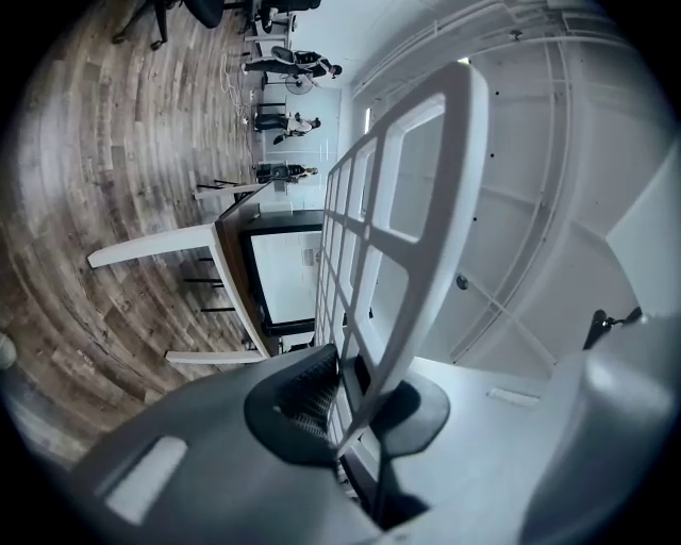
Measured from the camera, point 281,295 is 640 millimetres away.
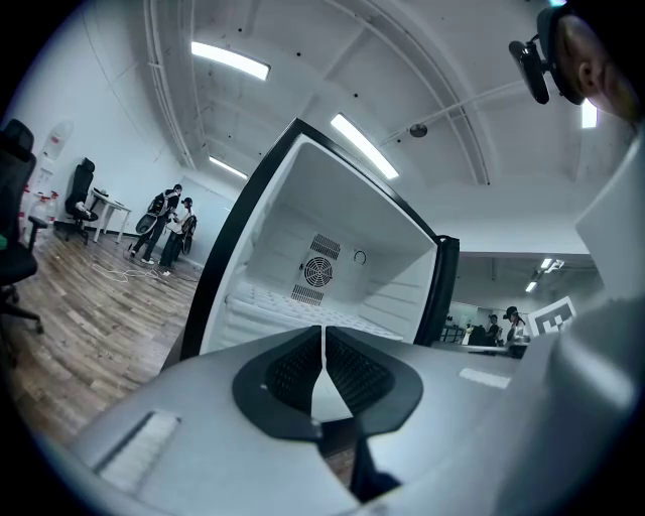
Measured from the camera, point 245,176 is 3787 millimetres away.
